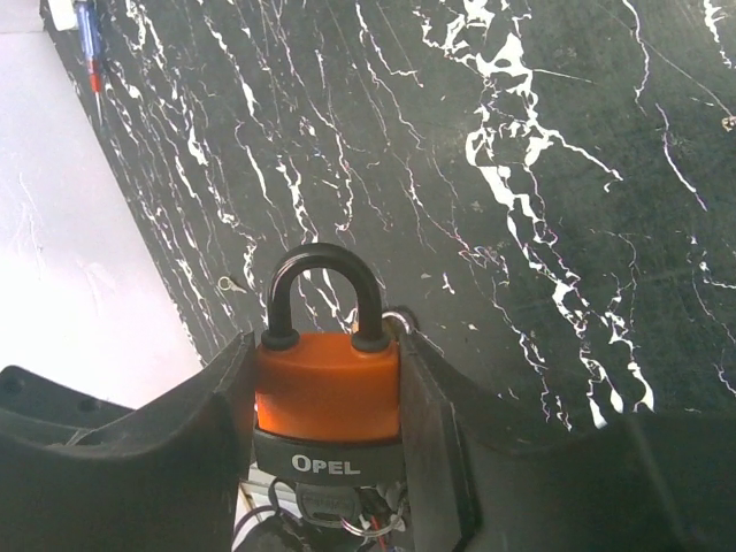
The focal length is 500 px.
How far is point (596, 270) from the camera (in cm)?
27.4
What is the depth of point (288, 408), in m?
0.142
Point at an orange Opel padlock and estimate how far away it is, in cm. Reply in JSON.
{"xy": [326, 431], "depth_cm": 14.2}
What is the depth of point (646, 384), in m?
0.275
